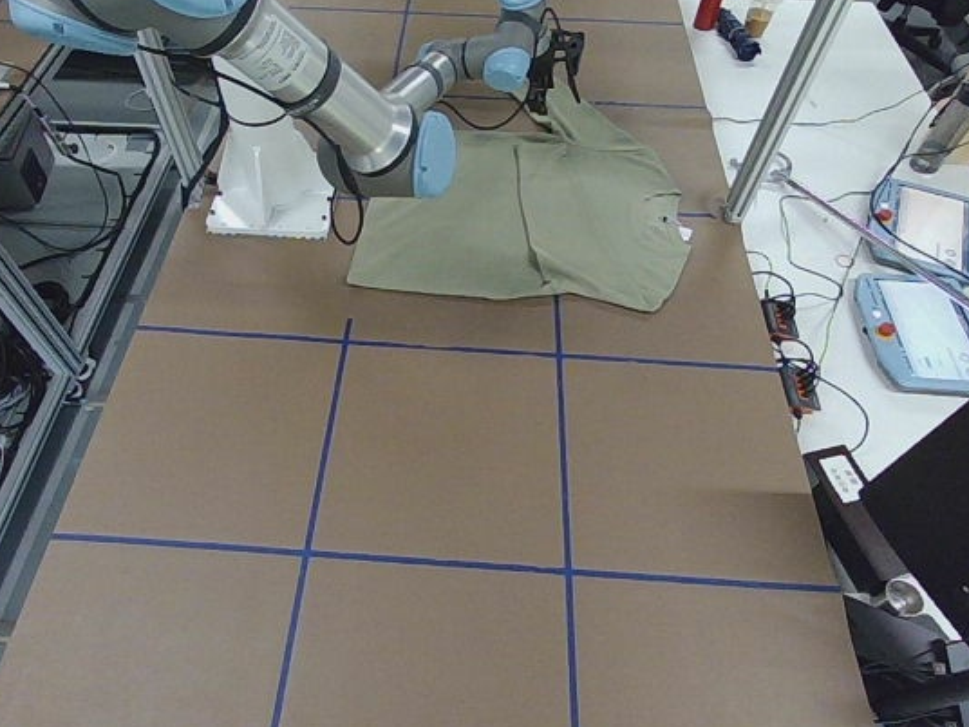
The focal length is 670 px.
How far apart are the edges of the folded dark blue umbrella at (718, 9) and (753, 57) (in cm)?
23.5
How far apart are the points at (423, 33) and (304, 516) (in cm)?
144.8
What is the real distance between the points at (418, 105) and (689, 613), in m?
0.918
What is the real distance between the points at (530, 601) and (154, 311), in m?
0.872
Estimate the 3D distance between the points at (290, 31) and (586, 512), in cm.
78.8
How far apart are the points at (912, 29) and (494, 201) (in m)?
3.227
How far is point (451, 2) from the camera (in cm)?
197.8
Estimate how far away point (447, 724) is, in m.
0.887
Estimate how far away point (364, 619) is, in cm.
96.5
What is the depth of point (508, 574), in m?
1.003
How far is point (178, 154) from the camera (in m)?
1.376
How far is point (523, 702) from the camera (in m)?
0.905
